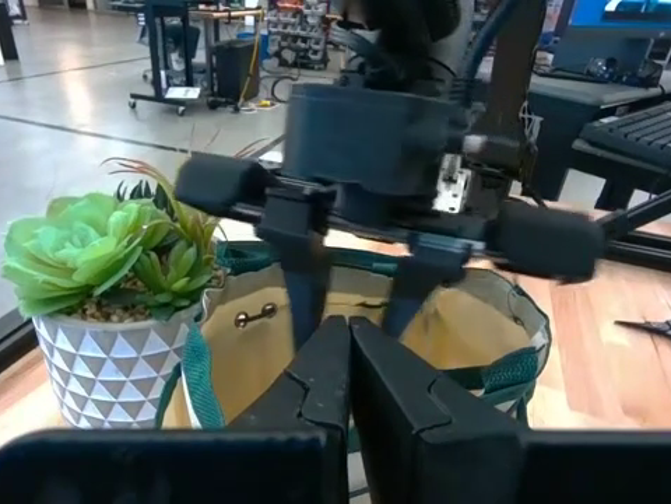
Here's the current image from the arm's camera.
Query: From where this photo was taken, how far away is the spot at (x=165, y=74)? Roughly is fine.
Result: Around 3811 millimeters
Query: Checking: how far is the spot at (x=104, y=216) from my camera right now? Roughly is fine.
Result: Around 271 millimeters
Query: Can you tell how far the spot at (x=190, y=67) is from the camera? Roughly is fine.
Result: Around 3873 millimeters
